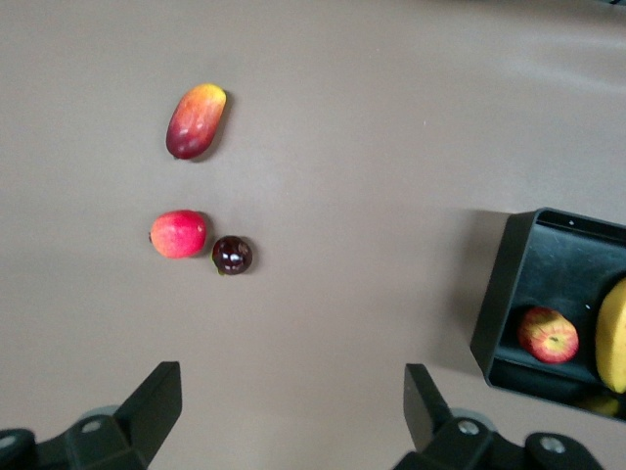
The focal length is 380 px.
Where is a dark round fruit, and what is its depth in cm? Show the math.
Position in the image: (231, 252)
Opposite edges: (212, 255), (251, 255)
Size in the image = 251 − 212 = 39 px
Real size ≈ 5.7 cm
Distance = focal length × real size ÷ size in the image = 380 × 5.7 ÷ 39 = 55.5 cm
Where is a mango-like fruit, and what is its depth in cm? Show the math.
Position in the image: (194, 121)
Opposite edges: (182, 159), (207, 83)
Size in the image = √((207 − 182)² + (159 − 83)²) = 80 px
Real size ≈ 11.4 cm
Distance = focal length × real size ÷ size in the image = 380 × 11.4 ÷ 80 = 54.1 cm
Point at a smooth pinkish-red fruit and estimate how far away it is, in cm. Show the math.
Position in the image: (179, 230)
Opposite edges: (150, 234), (206, 234)
Size in the image = 206 − 150 = 56 px
Real size ≈ 8.0 cm
Distance = focal length × real size ÷ size in the image = 380 × 8.0 ÷ 56 = 54.3 cm
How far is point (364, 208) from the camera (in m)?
0.58
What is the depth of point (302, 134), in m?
0.58
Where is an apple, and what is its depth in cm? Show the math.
Position in the image: (546, 333)
Opposite edges: (533, 354), (563, 316)
Size in the image = √((563 − 533)² + (354 − 316)²) = 48 px
Real size ≈ 6.7 cm
Distance = focal length × real size ÷ size in the image = 380 × 6.7 ÷ 48 = 53.0 cm
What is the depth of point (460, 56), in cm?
55.1
